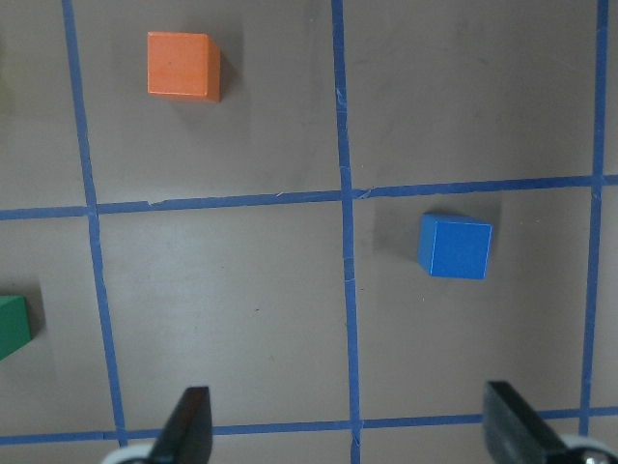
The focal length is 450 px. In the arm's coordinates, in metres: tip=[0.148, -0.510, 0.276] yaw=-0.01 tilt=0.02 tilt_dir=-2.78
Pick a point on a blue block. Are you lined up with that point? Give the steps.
Blue block: pixel (454, 246)
Going straight down, the gripper lands at: (329, 263)
Offset right in the image ≈ 0.105 m
Offset up in the image ≈ 0.022 m
Image right, in the arm's axes = (cos(yaw), sin(yaw)) = (cos(-0.01), sin(-0.01)) = (1.000, -0.010)
Image up, in the arm's axes = (-sin(yaw), cos(yaw)) = (0.010, 1.000)
Move = offset right × image right + offset up × image up = 0.105 × (1.000, -0.010) + 0.022 × (0.010, 1.000) = (0.105, 0.021) m
New position = tip + move = (0.148, -0.510) + (0.105, 0.021) = (0.253, -0.489) m
Distance to move = √(0.105² + 0.021²) = 0.107 m
Lined up (within 0.02 m)? 0.107 ≥ 0.02, so no
